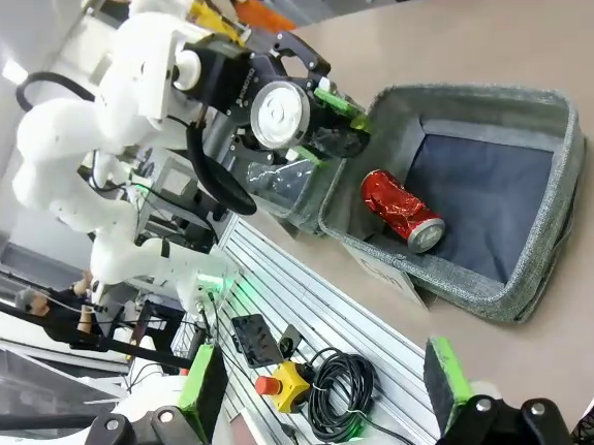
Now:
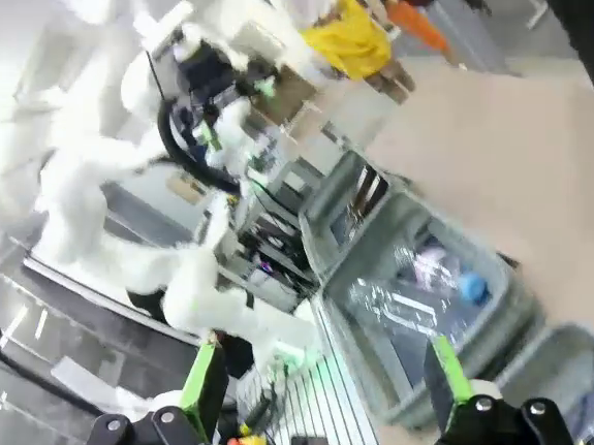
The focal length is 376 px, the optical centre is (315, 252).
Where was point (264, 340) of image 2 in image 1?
[186, 274]
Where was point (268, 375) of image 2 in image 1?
[197, 306]
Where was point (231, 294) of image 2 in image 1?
[150, 245]
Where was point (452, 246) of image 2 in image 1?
hidden
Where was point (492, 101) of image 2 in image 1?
[325, 36]
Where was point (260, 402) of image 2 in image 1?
[197, 335]
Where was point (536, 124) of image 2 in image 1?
[357, 36]
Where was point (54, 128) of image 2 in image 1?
out of view
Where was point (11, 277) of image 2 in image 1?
out of view
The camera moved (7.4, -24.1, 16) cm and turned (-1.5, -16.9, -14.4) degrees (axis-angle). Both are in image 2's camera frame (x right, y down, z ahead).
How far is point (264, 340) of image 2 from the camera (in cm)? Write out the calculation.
In image 1: (186, 274)
Lens distortion: small
Without the rotation = (186, 274) rotated by (1.5, 16.9, 14.4) degrees = (300, 246)
Disparity in y = 246 - 340 = -94 px
Pixels from centre = 246 - 252 = -6 px
Depth = (focal length * move down - pixels from centre * move ahead) / disparity = (376 * (-24.1) - (-6) * 16) / (-94) = (-9061.6 - (-96)) / (-94) = -8965.6 / (-94) = 95.4 cm
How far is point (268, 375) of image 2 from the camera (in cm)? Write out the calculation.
In image 1: (197, 306)
Lens distortion: small
Without the rotation = (197, 306) rotated by (1.5, 16.9, 14.4) degrees = (303, 278)
Disparity in y = 278 - 375 = -97 px
Pixels from centre = 278 - 252 = 26 px
Depth = (focal length * move down - pixels from centre * move ahead) / disparity = (376 * (-24.1) - 26 * 16) / (-97) = (-9061.6 - 416) / (-97) = -9477.6 / (-97) = 97.7 cm
